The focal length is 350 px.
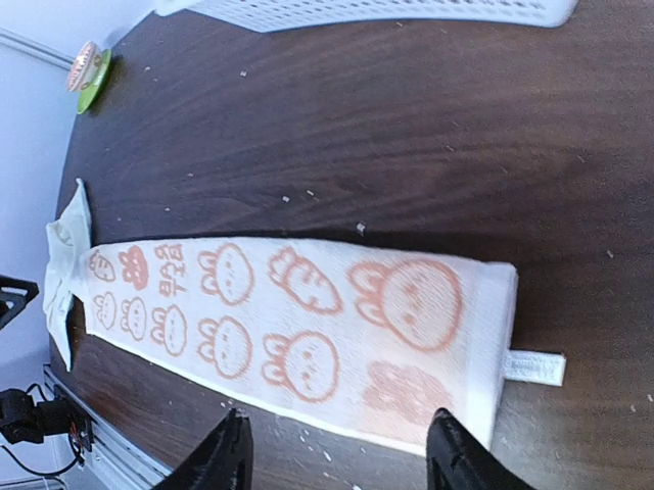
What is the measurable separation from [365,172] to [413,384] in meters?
0.134

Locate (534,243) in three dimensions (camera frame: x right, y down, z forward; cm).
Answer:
(10.9, 0.0, 16.5)

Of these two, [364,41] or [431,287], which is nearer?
[431,287]

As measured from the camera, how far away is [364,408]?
0.194m

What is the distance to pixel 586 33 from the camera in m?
0.152

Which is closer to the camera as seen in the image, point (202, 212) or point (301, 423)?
point (301, 423)

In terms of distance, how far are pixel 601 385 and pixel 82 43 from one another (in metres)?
1.009

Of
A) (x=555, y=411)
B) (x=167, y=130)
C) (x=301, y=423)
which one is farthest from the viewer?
(x=167, y=130)

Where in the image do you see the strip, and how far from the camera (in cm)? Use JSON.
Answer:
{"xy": [296, 327], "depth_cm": 22.6}

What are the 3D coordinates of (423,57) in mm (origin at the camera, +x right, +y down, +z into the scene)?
(63, -127, 209)

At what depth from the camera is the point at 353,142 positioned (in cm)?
22.9

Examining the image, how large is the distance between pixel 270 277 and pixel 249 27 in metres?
0.229

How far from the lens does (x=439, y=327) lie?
0.574ft

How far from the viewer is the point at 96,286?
0.381 metres

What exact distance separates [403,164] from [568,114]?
0.109 m

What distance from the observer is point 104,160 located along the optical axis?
0.451 meters

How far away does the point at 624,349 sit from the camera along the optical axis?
13.1cm

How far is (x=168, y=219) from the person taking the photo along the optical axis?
32.9 centimetres
